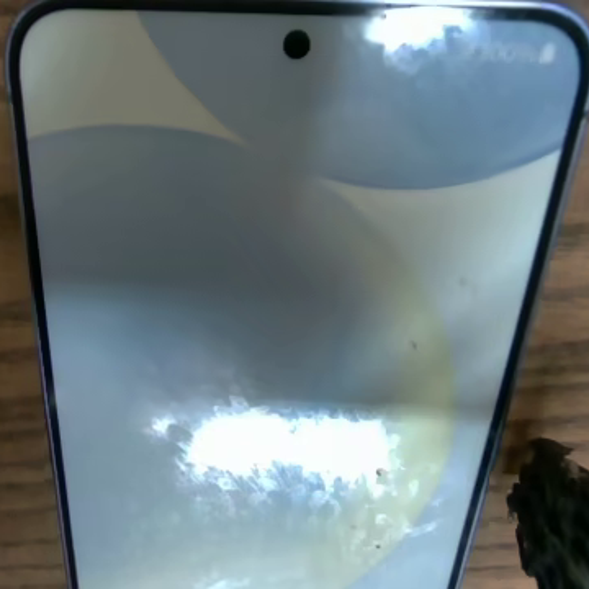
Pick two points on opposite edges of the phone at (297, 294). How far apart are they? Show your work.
Actual size ≈ 7.7 cm
Edge pixels: (33, 294), (535, 294)
Size in pixels = 535 - 33 = 502 px
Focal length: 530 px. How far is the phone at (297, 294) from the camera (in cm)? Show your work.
Depth = focal length · actual size / size in pixels = 530 · 7.7 / 502 = 8.1 cm
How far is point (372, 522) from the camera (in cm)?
9.7
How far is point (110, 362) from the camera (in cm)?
8.6
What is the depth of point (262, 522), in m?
0.098
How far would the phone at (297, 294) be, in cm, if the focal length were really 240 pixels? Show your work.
Depth = focal length · actual size / size in pixels = 240 · 7.7 / 502 = 3.7 cm
